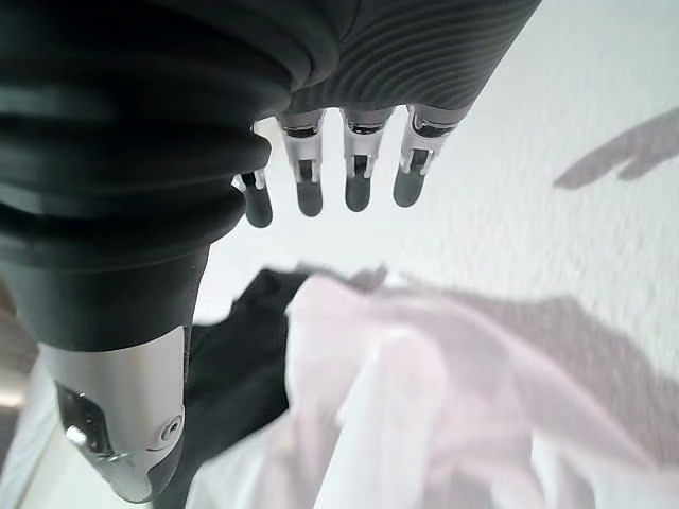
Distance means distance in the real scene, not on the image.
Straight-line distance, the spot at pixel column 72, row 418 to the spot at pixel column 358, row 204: 0.141 m.
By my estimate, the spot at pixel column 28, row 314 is 0.056 m from the camera.
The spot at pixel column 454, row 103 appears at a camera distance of 0.095 m.
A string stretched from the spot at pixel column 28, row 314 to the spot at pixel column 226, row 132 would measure 0.045 m.
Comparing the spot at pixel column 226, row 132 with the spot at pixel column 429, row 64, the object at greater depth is the spot at pixel column 429, row 64.
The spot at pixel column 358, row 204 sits 0.173 m from the camera.
